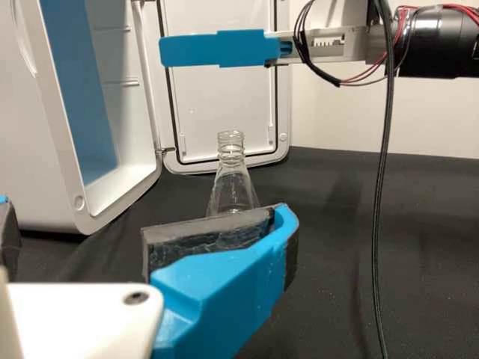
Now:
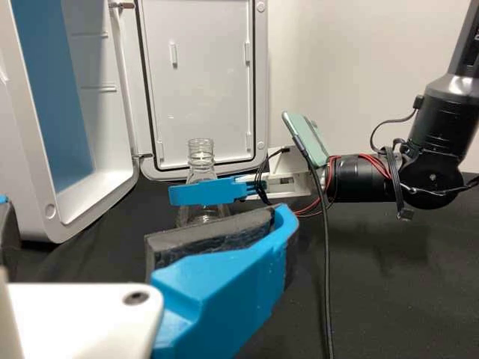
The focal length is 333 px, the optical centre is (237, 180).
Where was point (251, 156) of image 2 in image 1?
[273, 148]
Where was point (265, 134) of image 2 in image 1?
[287, 126]
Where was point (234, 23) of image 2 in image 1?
[255, 12]
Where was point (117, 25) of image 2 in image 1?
[138, 18]
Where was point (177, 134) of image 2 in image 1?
[199, 128]
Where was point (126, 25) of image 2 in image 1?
[148, 18]
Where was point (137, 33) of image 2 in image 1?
[158, 26]
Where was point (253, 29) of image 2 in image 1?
[274, 18]
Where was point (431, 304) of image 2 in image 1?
[473, 294]
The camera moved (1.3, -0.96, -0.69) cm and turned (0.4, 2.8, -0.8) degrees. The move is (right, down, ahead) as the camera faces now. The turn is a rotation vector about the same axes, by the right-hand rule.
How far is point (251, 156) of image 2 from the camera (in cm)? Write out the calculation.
Match in image 1: (273, 148)
Lens distortion: small
Without the rotation = (273, 148) rotated by (-0.4, -2.8, 0.8) degrees = (257, 151)
Shift in x = 257 - 251 = 6 px, too small to triangulate
Estimated depth ≈ 69.4 cm
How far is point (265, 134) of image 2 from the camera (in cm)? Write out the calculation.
Match in image 1: (287, 126)
Lens distortion: small
Without the rotation = (287, 126) rotated by (-0.4, -2.8, 0.8) degrees = (271, 129)
Shift in x = 271 - 265 = 6 px, too small to triangulate
Estimated depth ≈ 69.0 cm
